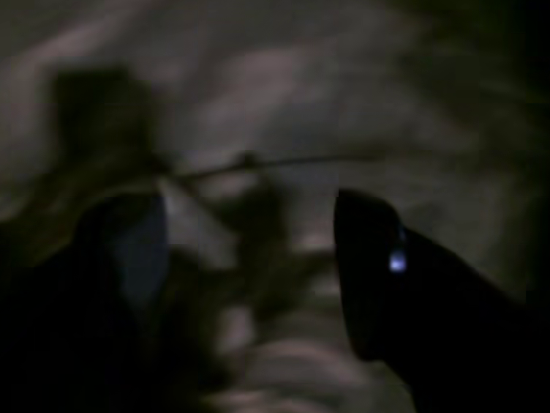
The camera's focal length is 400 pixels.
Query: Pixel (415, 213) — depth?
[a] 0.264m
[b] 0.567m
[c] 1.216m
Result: a
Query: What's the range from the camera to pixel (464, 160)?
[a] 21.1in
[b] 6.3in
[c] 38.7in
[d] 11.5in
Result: d
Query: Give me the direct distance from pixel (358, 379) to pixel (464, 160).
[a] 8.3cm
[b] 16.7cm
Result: b
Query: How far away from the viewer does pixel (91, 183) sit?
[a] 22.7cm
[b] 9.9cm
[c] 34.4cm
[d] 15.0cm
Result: d
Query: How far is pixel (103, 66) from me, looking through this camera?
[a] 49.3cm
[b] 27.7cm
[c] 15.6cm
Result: c
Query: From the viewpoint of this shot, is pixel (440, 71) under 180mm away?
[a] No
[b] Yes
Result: a
